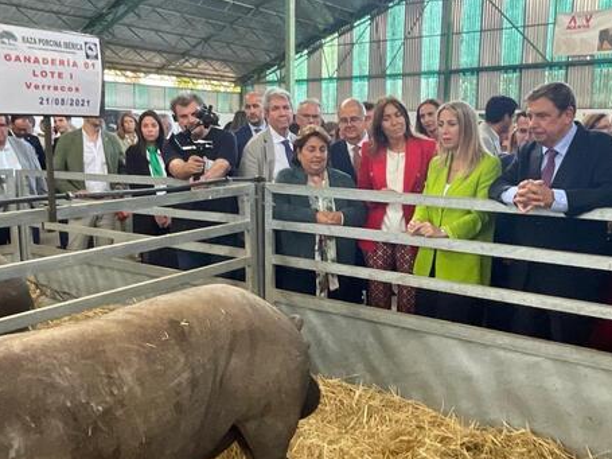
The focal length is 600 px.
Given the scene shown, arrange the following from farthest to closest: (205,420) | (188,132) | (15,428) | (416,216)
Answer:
(188,132) → (416,216) → (205,420) → (15,428)

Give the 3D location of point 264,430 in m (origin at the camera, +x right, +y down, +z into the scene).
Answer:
(-0.18, 0.86, 2.54)

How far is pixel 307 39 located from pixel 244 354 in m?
24.6

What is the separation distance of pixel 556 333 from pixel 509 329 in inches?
15.7

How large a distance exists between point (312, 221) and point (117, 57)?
24.7 m

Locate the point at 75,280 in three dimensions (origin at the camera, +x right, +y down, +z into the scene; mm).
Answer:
(-2225, 500, 5869)

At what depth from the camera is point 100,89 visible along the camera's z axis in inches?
118

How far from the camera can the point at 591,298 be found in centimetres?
328

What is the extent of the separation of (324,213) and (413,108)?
19.8 meters

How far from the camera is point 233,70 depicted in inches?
1200

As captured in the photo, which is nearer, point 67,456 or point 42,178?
point 67,456

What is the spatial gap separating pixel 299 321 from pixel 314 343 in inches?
52.3

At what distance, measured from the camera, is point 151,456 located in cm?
214

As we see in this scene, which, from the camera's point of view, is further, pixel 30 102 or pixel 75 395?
pixel 30 102

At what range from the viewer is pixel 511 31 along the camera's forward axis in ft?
69.3

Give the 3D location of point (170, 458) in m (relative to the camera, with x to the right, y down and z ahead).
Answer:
(-0.50, 0.85, 2.21)

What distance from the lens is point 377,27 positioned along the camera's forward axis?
79.7 ft

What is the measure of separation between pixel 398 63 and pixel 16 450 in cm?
2377

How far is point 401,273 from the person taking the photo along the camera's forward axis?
365 centimetres

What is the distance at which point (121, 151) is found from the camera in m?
6.87

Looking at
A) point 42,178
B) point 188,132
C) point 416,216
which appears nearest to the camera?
point 416,216

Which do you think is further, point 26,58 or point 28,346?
point 26,58

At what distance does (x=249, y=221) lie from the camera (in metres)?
4.15
